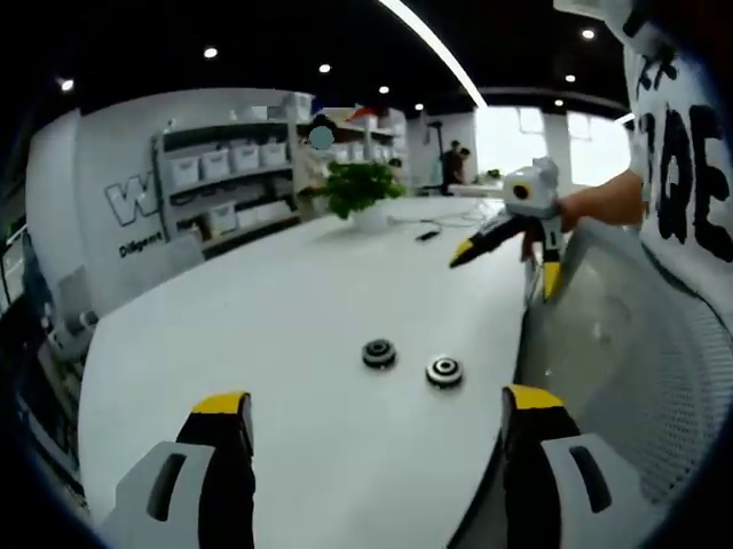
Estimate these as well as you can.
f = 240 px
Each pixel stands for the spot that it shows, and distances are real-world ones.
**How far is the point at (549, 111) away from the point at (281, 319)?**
about 526.0 cm

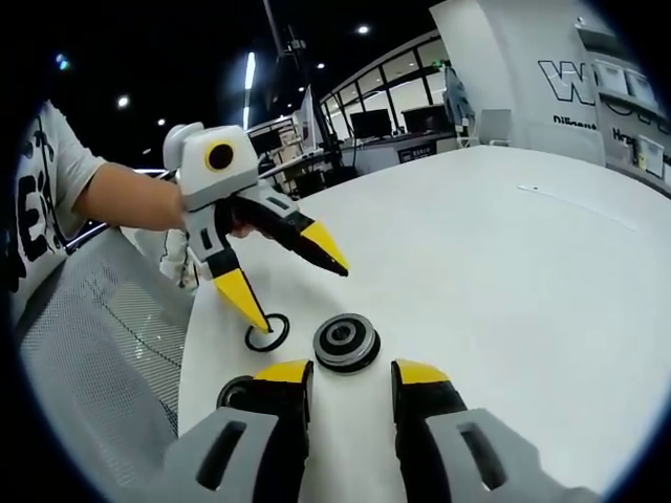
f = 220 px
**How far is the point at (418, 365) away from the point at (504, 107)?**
about 212.2 cm

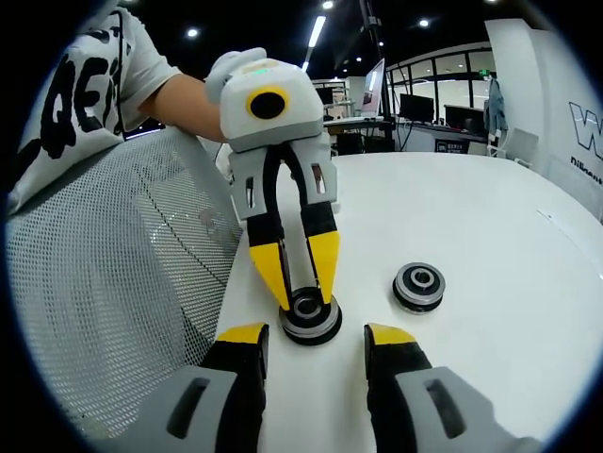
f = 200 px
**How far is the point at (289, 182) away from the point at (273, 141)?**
about 29.0 cm

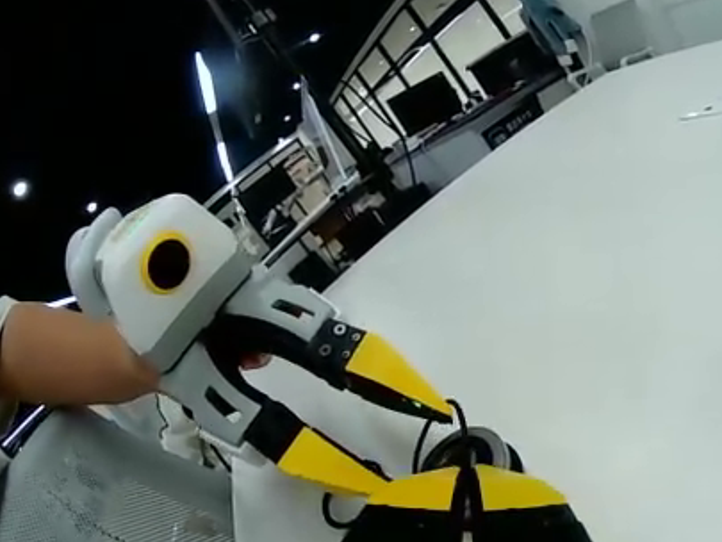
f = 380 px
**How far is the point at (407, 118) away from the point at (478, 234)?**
about 205.4 cm

